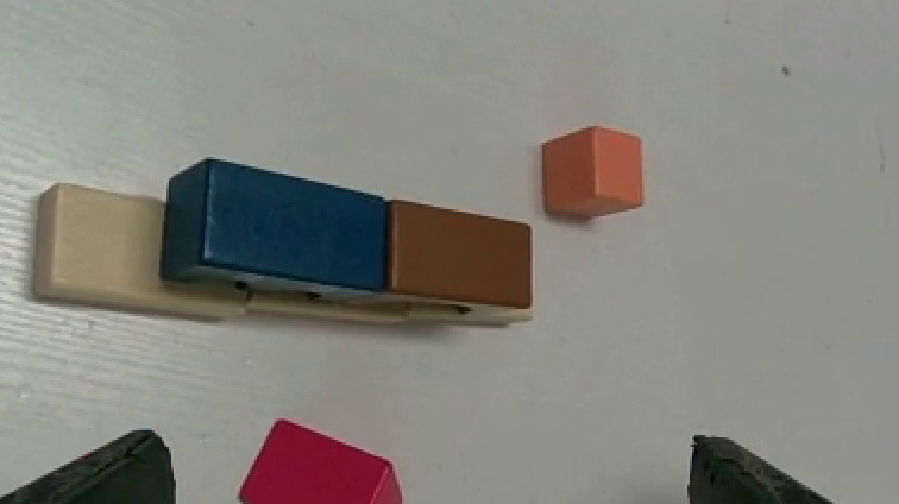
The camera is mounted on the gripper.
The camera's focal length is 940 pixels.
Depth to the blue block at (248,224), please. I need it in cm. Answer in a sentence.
The camera is separated from the blue block at (248,224) by 25.6 cm.

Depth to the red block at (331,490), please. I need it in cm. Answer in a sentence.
The camera is separated from the red block at (331,490) by 29.5 cm.

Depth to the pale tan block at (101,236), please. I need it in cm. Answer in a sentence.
The camera is separated from the pale tan block at (101,236) by 25.9 cm.

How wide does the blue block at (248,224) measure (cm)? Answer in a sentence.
Side to side, the width of the blue block at (248,224) is about 3.2 cm.

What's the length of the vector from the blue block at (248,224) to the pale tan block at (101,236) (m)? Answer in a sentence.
Measured point to point, the blue block at (248,224) and the pale tan block at (101,236) are 0.042 m apart.

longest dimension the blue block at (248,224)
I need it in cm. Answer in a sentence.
The longest visible dimension of the blue block at (248,224) is 6.3 cm.

